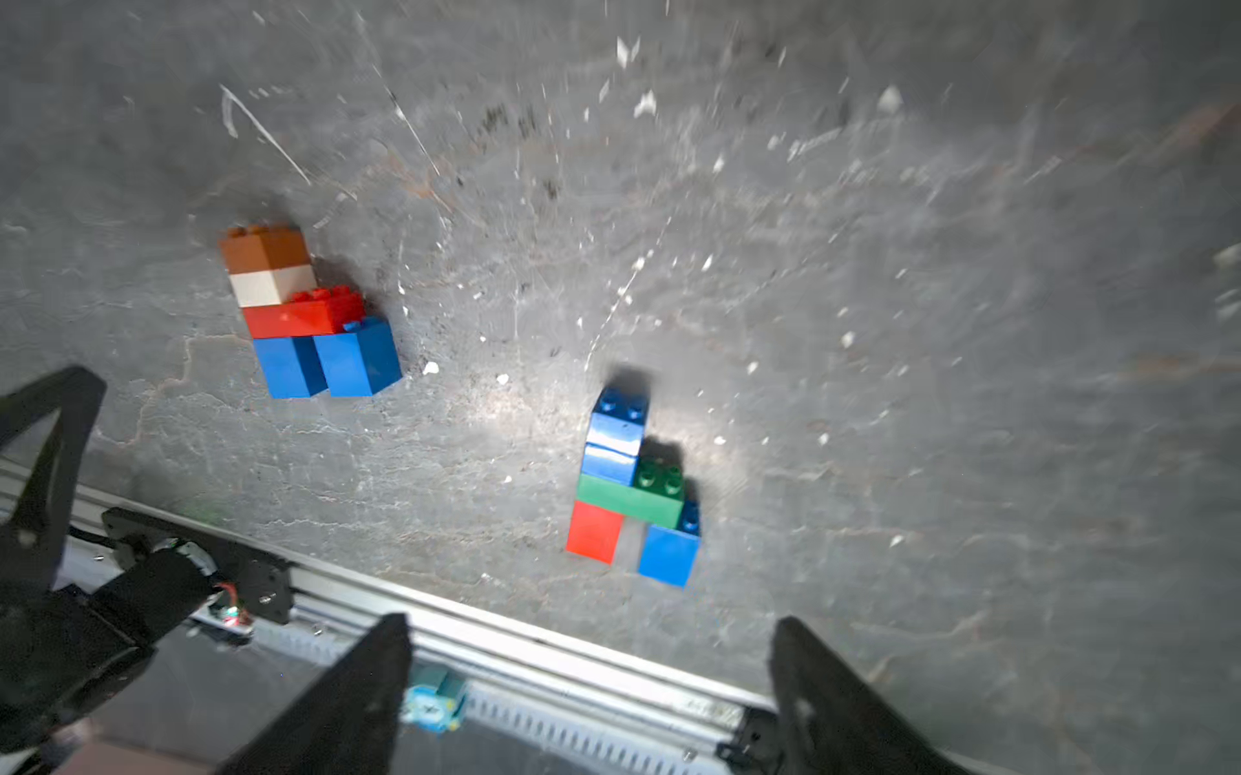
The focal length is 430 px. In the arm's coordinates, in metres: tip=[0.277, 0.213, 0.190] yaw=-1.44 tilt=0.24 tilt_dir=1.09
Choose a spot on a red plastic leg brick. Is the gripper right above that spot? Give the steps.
Red plastic leg brick: at (596, 523)
Where the gripper would land: (660, 376)
Gap right in the picture: about -0.033 m
Gap up in the picture: about -0.085 m
Picture right, in the arm's axes = (cos(yaw), sin(yaw)) = (cos(-1.44), sin(-1.44)) = (0.130, -0.991)
Picture up, in the arm's axes = (-sin(yaw), cos(yaw)) = (0.991, 0.130)
Move = gap right * picture right + gap up * picture up = -0.033 * (0.130, -0.991) + (-0.085) * (0.991, 0.130) = (-0.089, 0.022) m
Target = tip + move = (0.277, 0.213) + (-0.089, 0.022) = (0.188, 0.235) m
Length of the move = sqrt((-0.089)^2 + 0.022^2) = 0.092 m
Lined up (within 0.02 m)? 0.092 >= 0.02, so no
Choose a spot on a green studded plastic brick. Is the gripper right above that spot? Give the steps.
Green studded plastic brick: at (652, 502)
Where the gripper would land: (660, 376)
Gap right in the picture: about 0.001 m
Gap up in the picture: about -0.065 m
Picture right, in the arm's axes = (cos(yaw), sin(yaw)) = (cos(-1.44), sin(-1.44)) = (0.130, -0.991)
Picture up, in the arm's axes = (-sin(yaw), cos(yaw)) = (0.991, 0.130)
Move = gap right * picture right + gap up * picture up = 0.001 * (0.130, -0.991) + (-0.065) * (0.991, 0.130) = (-0.064, -0.009) m
Target = tip + move = (0.277, 0.213) + (-0.064, -0.009) = (0.213, 0.204) m
Length of the move = sqrt((-0.064)^2 + (-0.009)^2) = 0.065 m
Lined up (within 0.02 m)? 0.065 >= 0.02, so no
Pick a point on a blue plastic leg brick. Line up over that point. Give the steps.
Blue plastic leg brick: at (286, 356)
Where the gripper would land: (660, 376)
Gap right in the picture: about -0.237 m
Gap up in the picture: about 0.006 m
Picture right, in the arm's axes = (cos(yaw), sin(yaw)) = (cos(-1.44), sin(-1.44)) = (0.130, -0.991)
Picture up, in the arm's axes = (-sin(yaw), cos(yaw)) = (0.991, 0.130)
Move = gap right * picture right + gap up * picture up = -0.237 * (0.130, -0.991) + 0.006 * (0.991, 0.130) = (-0.025, 0.236) m
Target = tip + move = (0.277, 0.213) + (-0.025, 0.236) = (0.252, 0.449) m
Length of the move = sqrt((-0.025)^2 + 0.236^2) = 0.237 m
Lined up already (within 0.02 m)? 0.237 >= 0.02, so no
